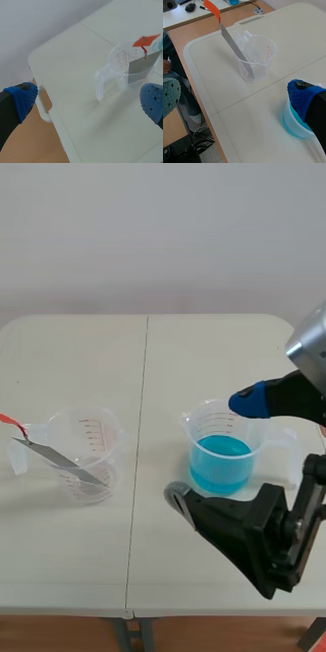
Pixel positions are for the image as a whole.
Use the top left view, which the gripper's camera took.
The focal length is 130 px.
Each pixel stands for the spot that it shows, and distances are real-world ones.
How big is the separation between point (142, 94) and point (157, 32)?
0.387 m

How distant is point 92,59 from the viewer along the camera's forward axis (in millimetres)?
420

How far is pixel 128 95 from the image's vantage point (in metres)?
0.311

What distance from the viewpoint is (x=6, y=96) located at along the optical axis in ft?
0.260

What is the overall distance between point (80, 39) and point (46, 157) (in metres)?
0.470

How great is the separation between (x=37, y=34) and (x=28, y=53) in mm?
114

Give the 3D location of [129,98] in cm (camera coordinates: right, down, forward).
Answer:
(10.9, 3.9, 30.6)

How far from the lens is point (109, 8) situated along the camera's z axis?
577 millimetres

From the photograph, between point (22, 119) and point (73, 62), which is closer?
point (22, 119)

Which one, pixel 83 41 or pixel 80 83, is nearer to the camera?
pixel 80 83

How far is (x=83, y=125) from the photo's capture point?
296 mm

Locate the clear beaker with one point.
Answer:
[120,72]

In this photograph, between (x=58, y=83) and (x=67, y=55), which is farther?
(x=67, y=55)

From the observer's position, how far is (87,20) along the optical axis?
0.573 meters

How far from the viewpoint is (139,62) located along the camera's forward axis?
9.17 inches

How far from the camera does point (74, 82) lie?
0.386 metres

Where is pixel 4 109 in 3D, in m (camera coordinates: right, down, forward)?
(-0.046, 0.017, 0.076)

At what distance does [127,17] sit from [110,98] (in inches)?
13.64
